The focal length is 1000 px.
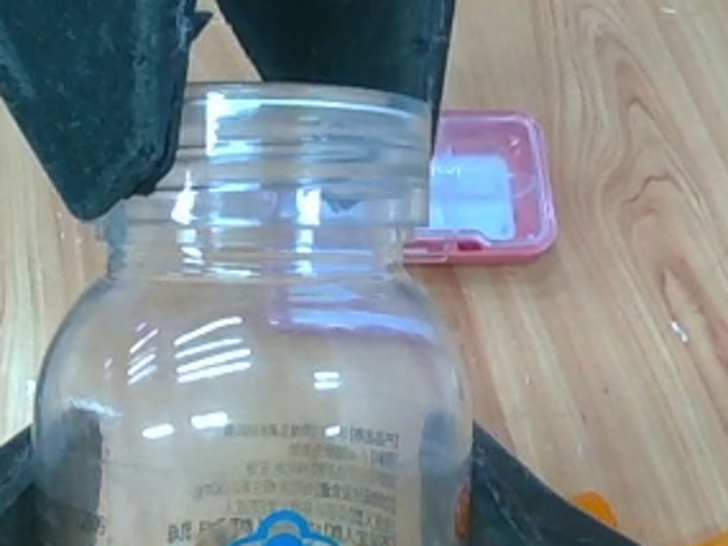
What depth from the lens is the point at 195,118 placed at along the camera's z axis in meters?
0.099

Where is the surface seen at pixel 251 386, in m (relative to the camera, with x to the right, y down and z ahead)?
(-0.011, 0.011, 0.094)

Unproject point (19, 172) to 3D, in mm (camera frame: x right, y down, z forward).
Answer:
(-147, -43, 417)

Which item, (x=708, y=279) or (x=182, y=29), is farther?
(x=708, y=279)

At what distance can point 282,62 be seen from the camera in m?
0.132

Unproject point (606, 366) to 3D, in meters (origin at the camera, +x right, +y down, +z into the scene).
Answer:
(0.094, 0.037, 0.394)

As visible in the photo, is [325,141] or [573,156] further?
[573,156]

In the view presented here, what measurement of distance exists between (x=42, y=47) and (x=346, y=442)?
48 millimetres

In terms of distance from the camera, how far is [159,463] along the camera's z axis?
94 mm

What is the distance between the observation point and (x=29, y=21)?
93 millimetres

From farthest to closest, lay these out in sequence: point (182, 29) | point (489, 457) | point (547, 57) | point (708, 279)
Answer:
point (547, 57) → point (708, 279) → point (489, 457) → point (182, 29)

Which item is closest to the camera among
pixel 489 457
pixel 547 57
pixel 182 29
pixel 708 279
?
pixel 182 29

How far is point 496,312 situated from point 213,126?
1.021 ft

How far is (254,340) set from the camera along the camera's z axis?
0.315 feet

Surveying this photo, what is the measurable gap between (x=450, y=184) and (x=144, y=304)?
326 mm

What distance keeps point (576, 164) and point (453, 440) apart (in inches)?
13.61

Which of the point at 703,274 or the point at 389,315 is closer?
the point at 389,315

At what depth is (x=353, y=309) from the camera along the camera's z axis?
0.101m

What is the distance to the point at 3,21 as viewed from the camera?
9.5cm

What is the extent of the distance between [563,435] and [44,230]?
0.732 feet

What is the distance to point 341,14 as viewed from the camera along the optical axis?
125mm

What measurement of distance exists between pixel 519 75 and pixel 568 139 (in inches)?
1.53

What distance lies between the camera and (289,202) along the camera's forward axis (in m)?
0.100
